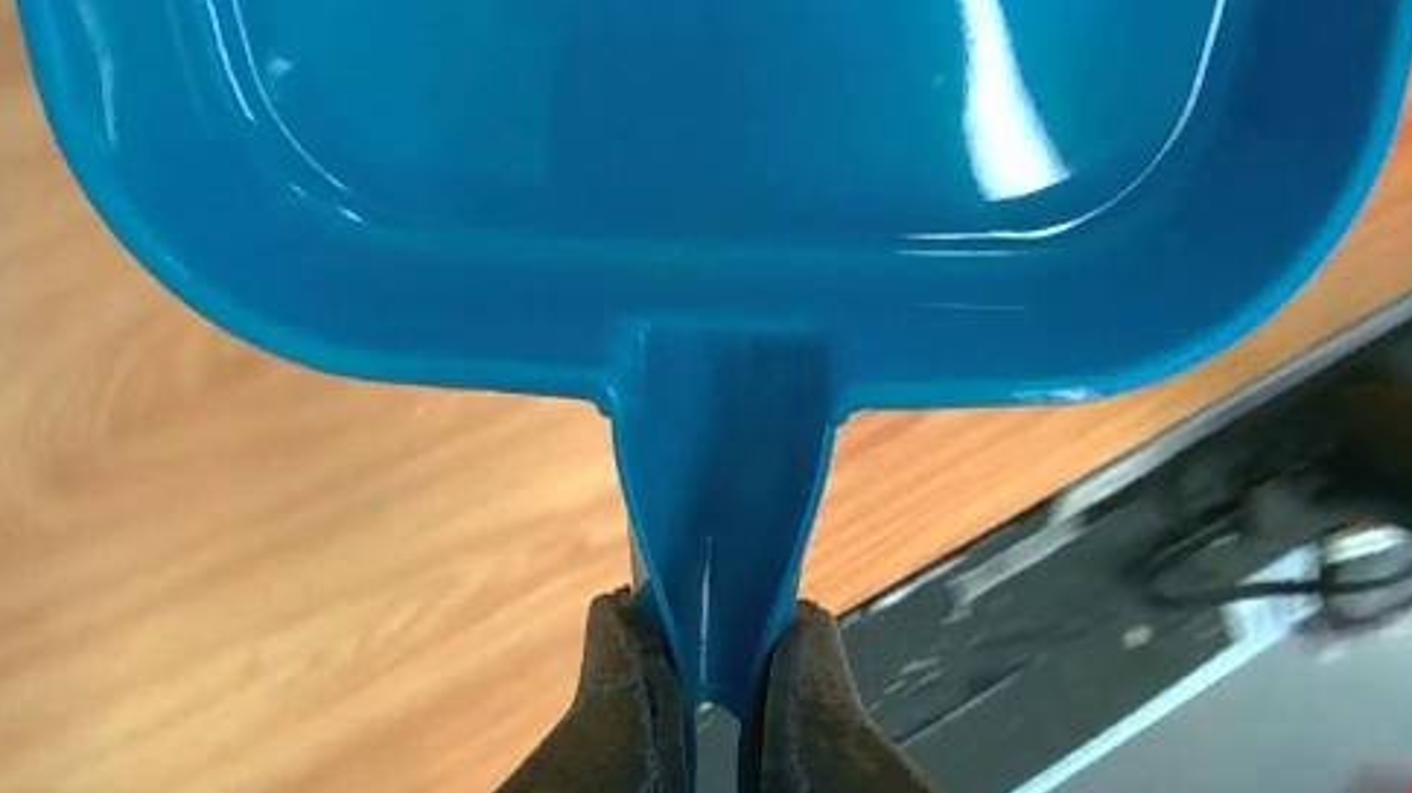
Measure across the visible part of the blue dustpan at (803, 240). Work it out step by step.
Physical span ≈ 10.8 cm
Opposite edges: (126, 240), (1334, 240)
Span in pixels = 1334 − 126 = 1208 px
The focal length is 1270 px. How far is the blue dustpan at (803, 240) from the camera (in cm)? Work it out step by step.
Distance = focal length × physical span / span in pixels = 1270 × 10.8 / 1208 = 11.4 cm
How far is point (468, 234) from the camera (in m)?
0.131
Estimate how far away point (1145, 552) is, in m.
0.522
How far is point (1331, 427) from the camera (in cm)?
53.3
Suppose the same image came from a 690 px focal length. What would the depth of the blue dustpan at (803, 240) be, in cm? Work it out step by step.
Distance = focal length × physical span / span in pixels = 690 × 10.8 / 1208 = 6.2 cm
